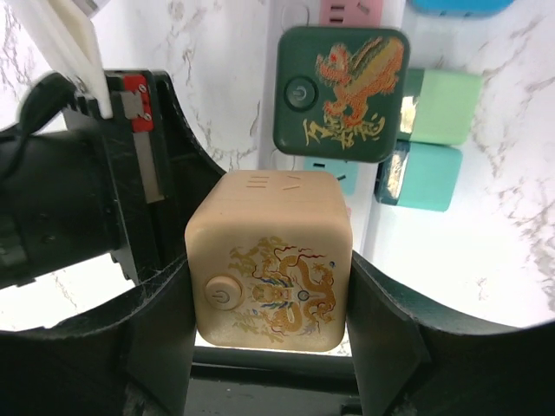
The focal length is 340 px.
To grasp the beige cube plug, the gripper must open about 2.2 inches.
